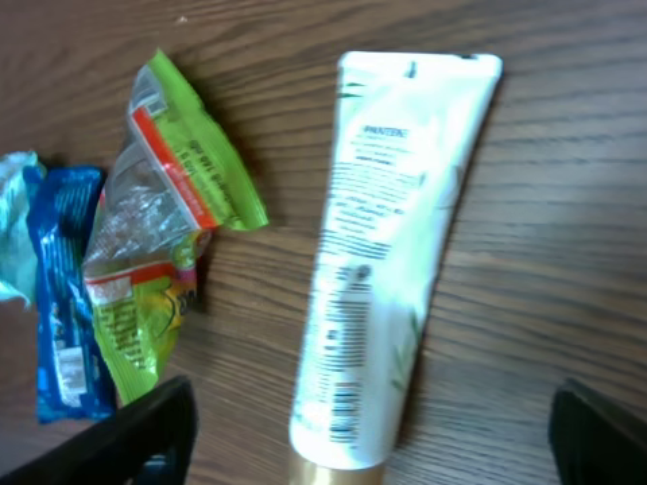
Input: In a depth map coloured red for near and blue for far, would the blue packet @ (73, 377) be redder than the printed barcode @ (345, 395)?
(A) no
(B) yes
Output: (A)
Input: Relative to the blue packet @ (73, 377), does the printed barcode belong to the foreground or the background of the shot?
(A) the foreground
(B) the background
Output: (A)
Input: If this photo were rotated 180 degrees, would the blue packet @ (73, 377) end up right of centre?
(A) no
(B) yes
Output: (B)
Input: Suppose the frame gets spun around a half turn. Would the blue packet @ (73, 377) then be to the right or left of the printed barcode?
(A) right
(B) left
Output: (A)
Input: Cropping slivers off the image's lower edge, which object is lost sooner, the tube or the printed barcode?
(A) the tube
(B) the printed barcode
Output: (B)
